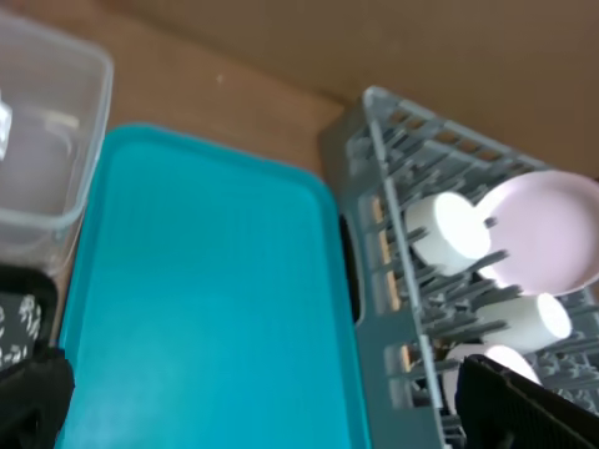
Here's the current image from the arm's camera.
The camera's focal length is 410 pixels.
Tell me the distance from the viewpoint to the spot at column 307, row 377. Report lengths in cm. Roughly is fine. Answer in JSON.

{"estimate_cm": 43}

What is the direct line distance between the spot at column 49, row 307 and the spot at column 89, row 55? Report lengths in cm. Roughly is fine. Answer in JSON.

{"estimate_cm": 22}

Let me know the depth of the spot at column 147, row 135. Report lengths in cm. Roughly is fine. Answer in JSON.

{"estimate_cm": 45}

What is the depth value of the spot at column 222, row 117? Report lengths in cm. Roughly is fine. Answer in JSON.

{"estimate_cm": 55}

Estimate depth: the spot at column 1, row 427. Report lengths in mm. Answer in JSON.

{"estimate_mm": 67}

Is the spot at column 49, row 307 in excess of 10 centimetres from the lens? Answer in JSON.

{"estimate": true}

